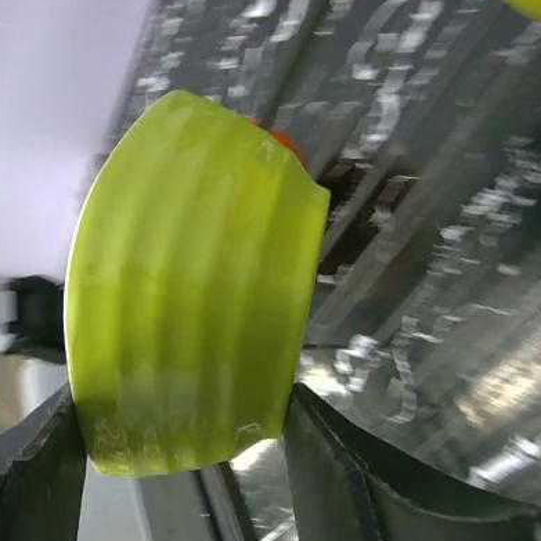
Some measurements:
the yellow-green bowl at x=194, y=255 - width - 0.053 metres.
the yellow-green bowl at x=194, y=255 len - 0.095 metres.
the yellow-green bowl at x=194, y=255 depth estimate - 0.111 metres.
